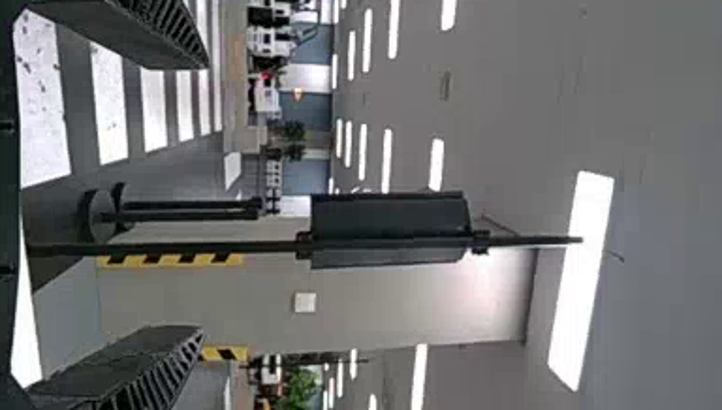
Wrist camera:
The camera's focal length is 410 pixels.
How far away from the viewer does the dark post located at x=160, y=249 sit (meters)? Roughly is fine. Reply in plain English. Close to 1.6m.
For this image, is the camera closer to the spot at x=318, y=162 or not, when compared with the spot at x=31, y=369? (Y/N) N.
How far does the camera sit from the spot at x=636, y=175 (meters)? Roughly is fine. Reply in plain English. About 1.9m.
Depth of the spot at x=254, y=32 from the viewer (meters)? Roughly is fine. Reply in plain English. It's 8.1m away.
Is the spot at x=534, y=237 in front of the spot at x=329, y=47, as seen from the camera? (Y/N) Y.
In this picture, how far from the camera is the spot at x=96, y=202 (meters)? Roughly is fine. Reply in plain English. Maybe 2.1m.
